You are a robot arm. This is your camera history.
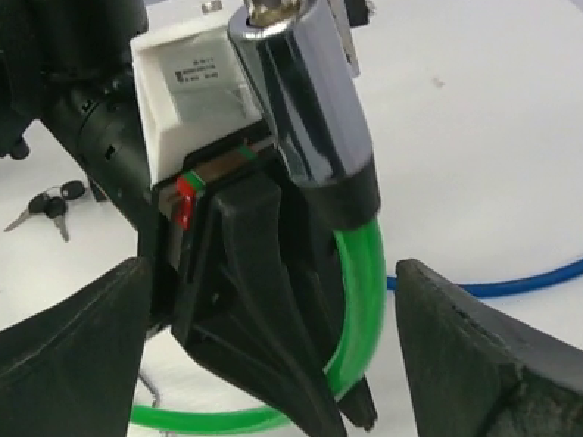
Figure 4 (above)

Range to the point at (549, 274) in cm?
The photo places the point at (549, 274) at a depth of 48.1 cm.
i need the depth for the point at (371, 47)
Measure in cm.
The range from the camera to the point at (371, 47) is 66.3 cm.
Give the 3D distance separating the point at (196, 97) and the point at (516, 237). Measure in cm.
The estimated distance from the point at (516, 237) to the point at (196, 97) is 41.4 cm.
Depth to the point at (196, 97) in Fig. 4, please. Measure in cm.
The distance between the lens and the point at (196, 97) in Fig. 4 is 16.8 cm.
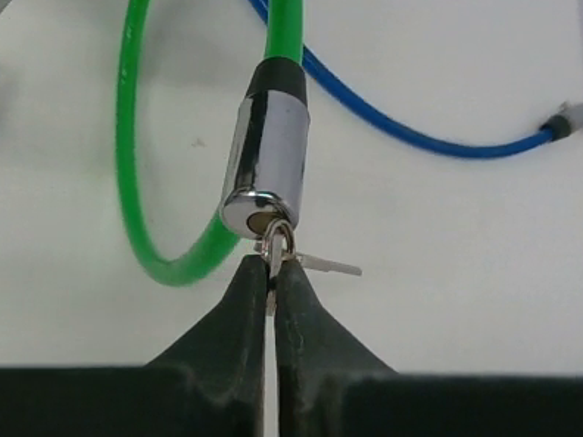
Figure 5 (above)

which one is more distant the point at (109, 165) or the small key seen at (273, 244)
From the camera's viewpoint, the farther of the point at (109, 165) and the small key seen at (273, 244) is the point at (109, 165).
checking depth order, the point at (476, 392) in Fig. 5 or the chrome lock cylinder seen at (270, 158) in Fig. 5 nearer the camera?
Of the point at (476, 392) in Fig. 5 and the chrome lock cylinder seen at (270, 158) in Fig. 5, nearest the camera position is the point at (476, 392) in Fig. 5.
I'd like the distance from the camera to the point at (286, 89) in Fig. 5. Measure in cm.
The z-distance from the camera to the point at (286, 89) in Fig. 5 is 17.1 cm.
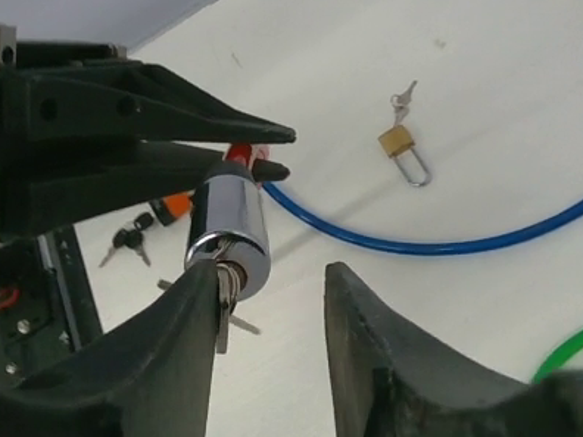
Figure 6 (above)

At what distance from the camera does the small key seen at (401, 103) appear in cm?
Relative to the camera, the small key seen at (401, 103) sits at a depth of 64.0 cm.
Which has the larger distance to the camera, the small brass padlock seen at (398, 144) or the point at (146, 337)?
In this photo, of the small brass padlock seen at (398, 144) and the point at (146, 337), the more distant one is the small brass padlock seen at (398, 144).
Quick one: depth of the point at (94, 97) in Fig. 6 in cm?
Looking through the camera, the point at (94, 97) in Fig. 6 is about 20.1 cm away.
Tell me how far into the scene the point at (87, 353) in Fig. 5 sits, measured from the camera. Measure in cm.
Along the camera's viewing axis, the point at (87, 353) in Fig. 5 is 31.7 cm out.
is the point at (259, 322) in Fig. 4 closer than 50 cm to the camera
Yes.
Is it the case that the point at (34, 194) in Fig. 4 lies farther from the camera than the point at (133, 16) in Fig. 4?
Yes.
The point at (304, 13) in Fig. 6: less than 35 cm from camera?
No.
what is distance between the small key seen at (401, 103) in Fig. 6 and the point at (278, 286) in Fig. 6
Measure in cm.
The distance of the small key seen at (401, 103) in Fig. 6 from the point at (278, 286) in Fig. 6 is about 24.2 cm.
